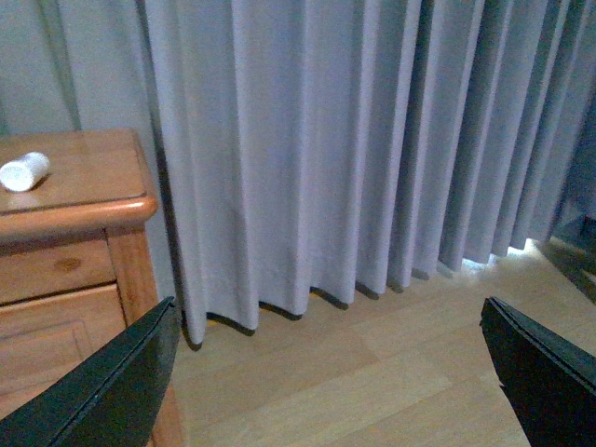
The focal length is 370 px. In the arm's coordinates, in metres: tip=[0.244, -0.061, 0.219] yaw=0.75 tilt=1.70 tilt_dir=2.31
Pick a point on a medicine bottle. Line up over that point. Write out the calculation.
Medicine bottle: pixel (25, 170)
Spot straight below the gripper: below the image
Gap right in the image ≈ -0.286 m
Gap up in the image ≈ 0.283 m
Image right, in the arm's axes = (cos(yaw), sin(yaw)) = (cos(0.75), sin(0.75)) = (0.732, 0.682)
Image up, in the arm's axes = (-sin(yaw), cos(yaw)) = (-0.682, 0.732)
Move = gap right × image right + gap up × image up = -0.286 × (0.732, 0.682) + 0.283 × (-0.682, 0.732) = (-0.402, 0.012) m
Target = tip + move = (0.244, -0.061) + (-0.402, 0.012) = (-0.158, -0.049) m
Length of the move = √((-0.402)² + 0.012²) = 0.402 m
Already lined up (within 0.02 m)? 0.402 ≥ 0.02, so no
